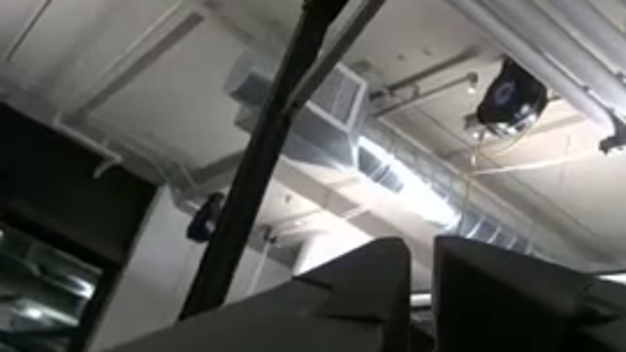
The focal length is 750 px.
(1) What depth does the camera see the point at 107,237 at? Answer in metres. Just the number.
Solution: 5.11
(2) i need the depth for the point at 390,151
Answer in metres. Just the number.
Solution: 3.63
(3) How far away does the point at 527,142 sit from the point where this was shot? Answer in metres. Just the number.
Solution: 3.45
